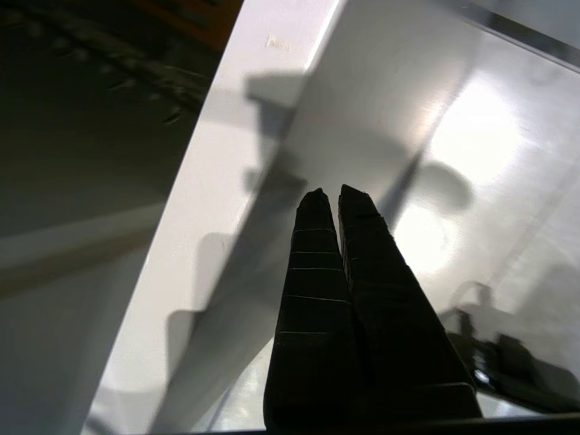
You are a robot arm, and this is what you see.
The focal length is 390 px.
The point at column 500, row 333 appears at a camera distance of 760 mm.
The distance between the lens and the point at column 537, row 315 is 731 mm.
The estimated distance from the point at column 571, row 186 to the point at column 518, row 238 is 127 mm.
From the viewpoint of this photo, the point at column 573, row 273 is 698 mm away.
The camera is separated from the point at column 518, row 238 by 722 mm.
